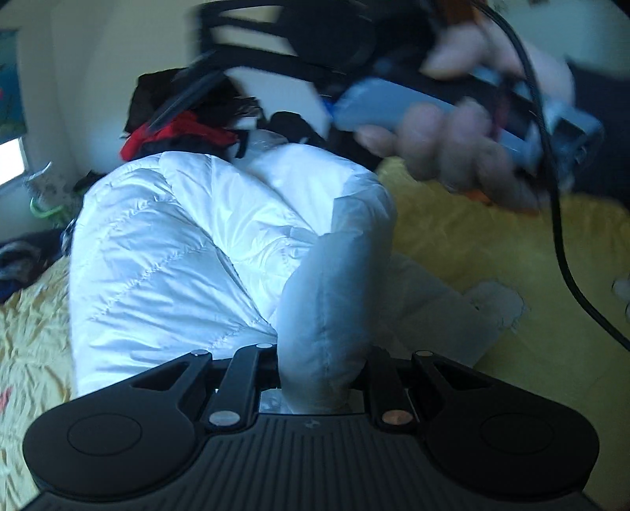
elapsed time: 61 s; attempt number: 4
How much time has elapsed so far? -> 61 s
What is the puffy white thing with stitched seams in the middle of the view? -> A quilted, padded garment, likely a puffer jacket
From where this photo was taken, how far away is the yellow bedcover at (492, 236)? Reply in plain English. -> About 0.311 metres from the camera.
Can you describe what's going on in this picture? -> A black gripper in the foreground is at a puffy white quilted item. At the upper right, a person's hand holds another device with a black cable hanging from it. Behind them are a pile of dark and red clothes and pale walls.
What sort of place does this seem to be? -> It looks like a bedroom, with a yellow cover spread out like bedding.
